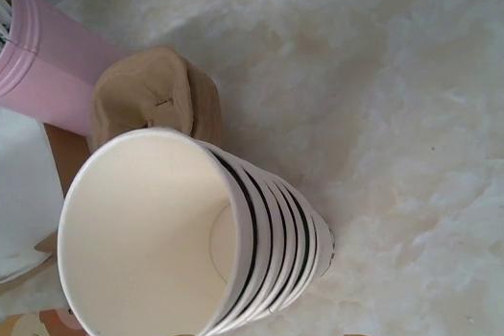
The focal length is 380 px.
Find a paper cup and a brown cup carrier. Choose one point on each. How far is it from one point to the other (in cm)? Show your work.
Paper cup: pixel (156, 250), depth ≈ 20.4 cm
Brown cup carrier: pixel (153, 88), depth ≈ 34.1 cm
Offset across the image ≈ 13.9 cm
Depth offset = 34.1 - 20.4 = 13.7 cm
Total distance = sqrt(offset across the image^2 + depth offset^2) = sqrt(13.9^2 + 13.7^2) = 19.5 cm
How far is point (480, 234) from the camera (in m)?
0.29
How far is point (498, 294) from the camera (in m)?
0.28
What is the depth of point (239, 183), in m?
0.15
